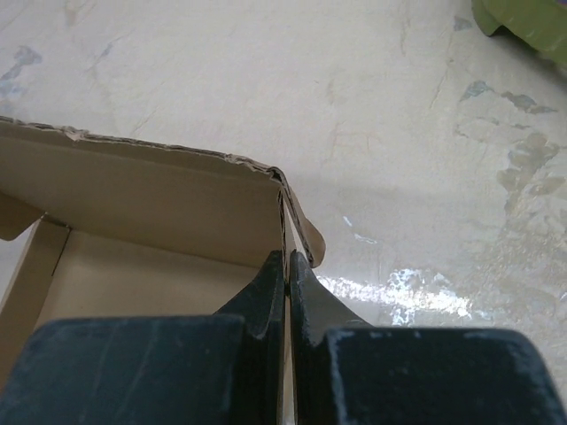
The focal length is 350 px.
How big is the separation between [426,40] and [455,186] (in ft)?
0.46

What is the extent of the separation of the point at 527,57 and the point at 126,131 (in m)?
0.35

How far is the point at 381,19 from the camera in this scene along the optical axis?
31.8 cm

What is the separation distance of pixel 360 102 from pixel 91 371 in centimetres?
29.7

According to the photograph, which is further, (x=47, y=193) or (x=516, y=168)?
(x=516, y=168)

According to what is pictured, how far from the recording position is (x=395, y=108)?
0.29m

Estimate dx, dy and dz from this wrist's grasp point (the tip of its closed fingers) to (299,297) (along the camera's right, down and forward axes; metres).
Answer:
(0.004, 0.003, -0.057)

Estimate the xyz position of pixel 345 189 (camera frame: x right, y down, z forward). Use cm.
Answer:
(4.2, -2.2, 27.3)

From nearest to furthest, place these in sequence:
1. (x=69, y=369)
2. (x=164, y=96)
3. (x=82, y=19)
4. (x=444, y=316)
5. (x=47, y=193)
1. (x=69, y=369)
2. (x=47, y=193)
3. (x=444, y=316)
4. (x=164, y=96)
5. (x=82, y=19)

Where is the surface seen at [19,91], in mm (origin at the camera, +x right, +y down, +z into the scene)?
(-258, -120, 328)

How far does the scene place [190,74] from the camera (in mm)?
317

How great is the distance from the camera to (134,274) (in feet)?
0.87

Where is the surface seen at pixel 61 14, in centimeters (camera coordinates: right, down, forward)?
(-23.5, -20.8, 35.3)

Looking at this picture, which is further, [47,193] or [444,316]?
[444,316]

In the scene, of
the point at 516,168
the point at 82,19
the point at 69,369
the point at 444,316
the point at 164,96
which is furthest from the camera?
the point at 82,19

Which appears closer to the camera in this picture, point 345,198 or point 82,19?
point 345,198

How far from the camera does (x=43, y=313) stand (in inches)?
10.27

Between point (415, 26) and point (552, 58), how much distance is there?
11.3 centimetres

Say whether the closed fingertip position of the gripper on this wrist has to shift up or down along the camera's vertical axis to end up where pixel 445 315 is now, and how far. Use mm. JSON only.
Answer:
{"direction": "down", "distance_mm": 50}

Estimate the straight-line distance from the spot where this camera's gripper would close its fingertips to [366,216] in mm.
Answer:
131

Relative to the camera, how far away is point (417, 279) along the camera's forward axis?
9.79 inches

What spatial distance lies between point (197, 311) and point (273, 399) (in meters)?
0.20

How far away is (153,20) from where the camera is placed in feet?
1.12

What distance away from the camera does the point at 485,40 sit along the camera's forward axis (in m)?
0.30

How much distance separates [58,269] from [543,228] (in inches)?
14.48

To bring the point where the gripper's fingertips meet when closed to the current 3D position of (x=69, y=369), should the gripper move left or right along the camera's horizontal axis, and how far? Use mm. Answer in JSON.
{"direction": "left", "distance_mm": 18}

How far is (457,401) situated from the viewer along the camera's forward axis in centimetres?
2.9
